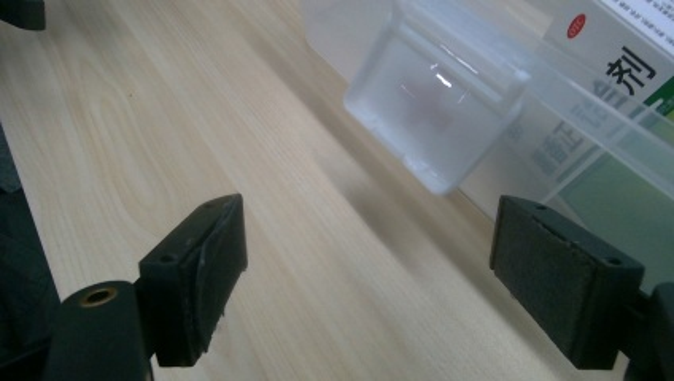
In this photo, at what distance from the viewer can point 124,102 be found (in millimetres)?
247

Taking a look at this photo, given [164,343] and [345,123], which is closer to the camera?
[164,343]

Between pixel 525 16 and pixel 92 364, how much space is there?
1.039 feet

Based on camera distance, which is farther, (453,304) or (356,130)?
(356,130)

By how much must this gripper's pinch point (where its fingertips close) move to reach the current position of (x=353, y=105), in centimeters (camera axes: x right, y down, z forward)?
(-0.1, -4.7, 5.3)

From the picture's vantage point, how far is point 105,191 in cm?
21.5

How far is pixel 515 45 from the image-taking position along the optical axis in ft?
0.380

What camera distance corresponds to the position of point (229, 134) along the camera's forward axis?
9.00 inches

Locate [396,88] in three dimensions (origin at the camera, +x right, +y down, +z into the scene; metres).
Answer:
(0.026, -0.044, 0.149)

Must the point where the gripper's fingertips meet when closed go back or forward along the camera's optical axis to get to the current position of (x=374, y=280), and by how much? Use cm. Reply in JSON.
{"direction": "forward", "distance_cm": 7.0}

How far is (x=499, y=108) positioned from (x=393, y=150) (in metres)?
0.047

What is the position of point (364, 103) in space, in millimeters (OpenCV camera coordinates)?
(13, -41, 163)

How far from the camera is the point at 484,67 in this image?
0.388 feet

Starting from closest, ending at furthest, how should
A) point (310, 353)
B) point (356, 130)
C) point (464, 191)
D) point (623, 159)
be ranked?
point (623, 159)
point (310, 353)
point (464, 191)
point (356, 130)

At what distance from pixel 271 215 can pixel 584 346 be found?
160 millimetres

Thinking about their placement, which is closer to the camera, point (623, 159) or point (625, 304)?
point (625, 304)

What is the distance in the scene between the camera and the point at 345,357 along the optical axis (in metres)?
0.167

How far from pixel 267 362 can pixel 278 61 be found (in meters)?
0.200

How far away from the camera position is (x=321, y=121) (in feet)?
0.750

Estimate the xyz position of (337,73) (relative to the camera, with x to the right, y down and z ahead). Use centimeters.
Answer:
(0.1, -8.3, 24.6)

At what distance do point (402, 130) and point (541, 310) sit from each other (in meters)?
0.092

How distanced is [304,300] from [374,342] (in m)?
0.040

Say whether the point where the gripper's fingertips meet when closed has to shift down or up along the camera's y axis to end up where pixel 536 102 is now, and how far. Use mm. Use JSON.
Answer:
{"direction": "up", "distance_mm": 36}

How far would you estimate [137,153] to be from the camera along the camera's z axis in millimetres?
226

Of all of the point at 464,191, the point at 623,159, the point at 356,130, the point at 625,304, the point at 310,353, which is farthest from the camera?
the point at 356,130

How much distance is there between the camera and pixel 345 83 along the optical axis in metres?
0.242

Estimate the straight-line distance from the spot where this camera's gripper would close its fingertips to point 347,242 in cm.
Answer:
8.3
